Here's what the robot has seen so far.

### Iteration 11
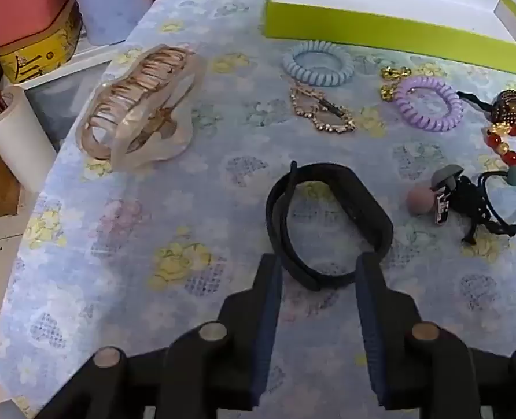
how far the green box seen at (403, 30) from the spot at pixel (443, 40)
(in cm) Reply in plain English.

The segment joining the green box seen at (403, 30) and the spot at pixel (443, 40) has a length of 3.8 cm.

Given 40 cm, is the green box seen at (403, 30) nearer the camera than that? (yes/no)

yes

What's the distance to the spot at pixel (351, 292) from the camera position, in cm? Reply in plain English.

The spot at pixel (351, 292) is at a depth of 15.8 cm.


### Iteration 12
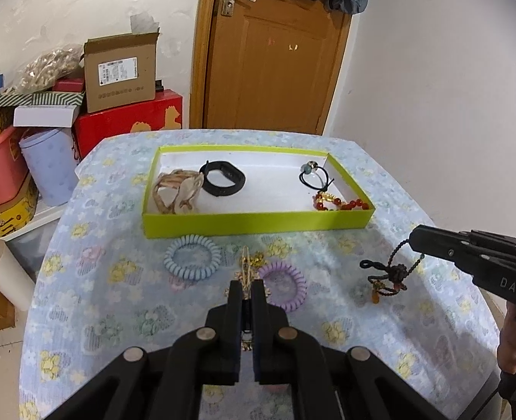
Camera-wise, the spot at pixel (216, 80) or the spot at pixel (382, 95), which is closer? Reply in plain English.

Between the spot at pixel (216, 80) and the spot at pixel (382, 95), the one closer to the camera is the spot at pixel (216, 80).

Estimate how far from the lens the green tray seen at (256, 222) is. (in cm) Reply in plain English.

From the viewpoint of this photo, the green tray seen at (256, 222) is 24.4 cm away.


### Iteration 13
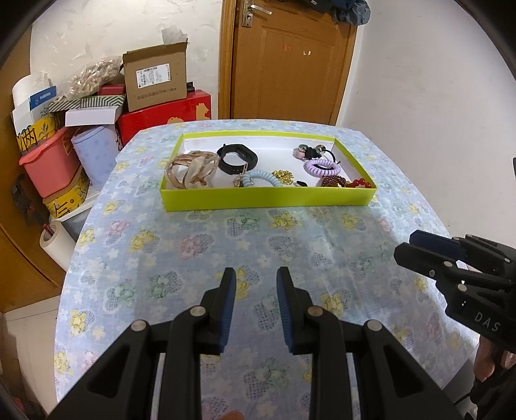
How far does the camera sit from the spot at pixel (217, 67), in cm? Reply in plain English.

Along the camera's viewing axis, the spot at pixel (217, 67) is 72.5 cm out.

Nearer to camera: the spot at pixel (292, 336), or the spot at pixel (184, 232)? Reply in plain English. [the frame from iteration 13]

For the spot at pixel (292, 336) versus the spot at pixel (184, 232), closer to the camera is the spot at pixel (292, 336).

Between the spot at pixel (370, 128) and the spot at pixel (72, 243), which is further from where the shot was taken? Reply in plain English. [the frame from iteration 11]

Of the spot at pixel (72, 243) and the spot at pixel (370, 128), the camera is farther from the spot at pixel (370, 128).

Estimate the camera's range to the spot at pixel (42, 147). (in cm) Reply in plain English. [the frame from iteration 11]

The range from the camera to the spot at pixel (42, 147) is 76.6 cm.

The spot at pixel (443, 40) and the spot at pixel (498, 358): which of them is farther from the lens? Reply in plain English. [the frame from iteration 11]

As for the spot at pixel (443, 40) and the spot at pixel (498, 358), the farther away is the spot at pixel (443, 40).

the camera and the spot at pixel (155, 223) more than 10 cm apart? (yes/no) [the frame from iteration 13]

yes

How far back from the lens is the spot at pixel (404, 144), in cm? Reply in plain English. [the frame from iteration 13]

The distance from the camera to the spot at pixel (404, 144) is 92.1 cm.

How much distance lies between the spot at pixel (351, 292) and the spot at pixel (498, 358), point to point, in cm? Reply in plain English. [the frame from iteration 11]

The distance of the spot at pixel (351, 292) from the spot at pixel (498, 358) is about 9.4 cm.

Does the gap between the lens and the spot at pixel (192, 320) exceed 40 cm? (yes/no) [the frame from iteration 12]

no

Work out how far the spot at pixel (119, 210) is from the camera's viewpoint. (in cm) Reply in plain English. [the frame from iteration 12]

The z-distance from the camera to the spot at pixel (119, 210) is 24.8 cm.

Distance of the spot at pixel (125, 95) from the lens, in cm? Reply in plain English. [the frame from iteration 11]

Looking through the camera, the spot at pixel (125, 95) is about 16.9 cm away.

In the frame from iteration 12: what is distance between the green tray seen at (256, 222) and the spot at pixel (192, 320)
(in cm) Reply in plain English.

distance from the green tray seen at (256, 222) to the spot at pixel (192, 320) is roughly 11.8 cm

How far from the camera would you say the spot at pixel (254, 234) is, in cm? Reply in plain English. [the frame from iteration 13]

Measured from the camera, the spot at pixel (254, 234) is 20.8 cm away.

